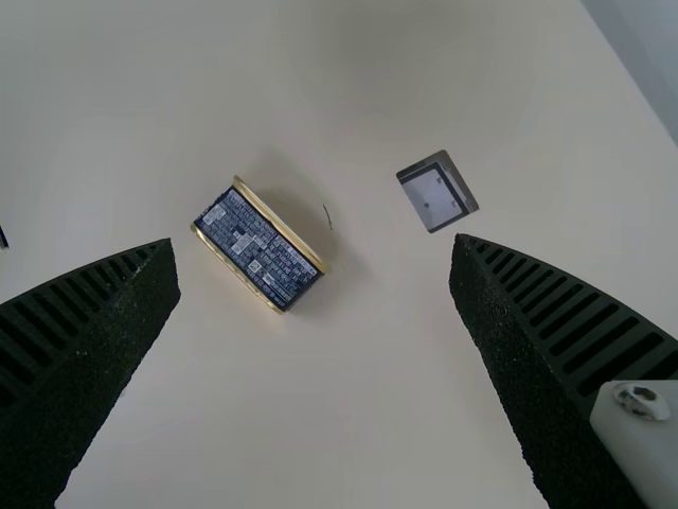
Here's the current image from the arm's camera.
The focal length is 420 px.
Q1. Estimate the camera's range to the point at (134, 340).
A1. 0.102 m

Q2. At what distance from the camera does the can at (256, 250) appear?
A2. 0.291 m

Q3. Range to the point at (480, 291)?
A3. 0.107 m

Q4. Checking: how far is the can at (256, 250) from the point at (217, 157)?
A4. 0.115 m

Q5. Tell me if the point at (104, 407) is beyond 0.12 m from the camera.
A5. No

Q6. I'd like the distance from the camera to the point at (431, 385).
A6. 0.333 m

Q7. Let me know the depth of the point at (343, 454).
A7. 0.321 m

